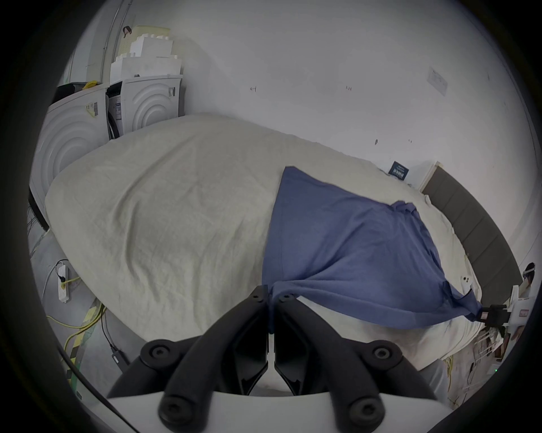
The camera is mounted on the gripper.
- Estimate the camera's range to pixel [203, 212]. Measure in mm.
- Roughly 306 mm from the viewpoint.
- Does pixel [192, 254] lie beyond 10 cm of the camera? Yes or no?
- yes
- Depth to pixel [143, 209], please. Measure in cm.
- Somewhere near 26.7 cm.
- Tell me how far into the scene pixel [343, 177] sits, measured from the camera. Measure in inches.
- 23.9 in, roughly.
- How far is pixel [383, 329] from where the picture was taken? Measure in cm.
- Estimated at 19.7 cm.
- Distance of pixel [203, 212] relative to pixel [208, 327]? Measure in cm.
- They're about 21.4 cm apart.
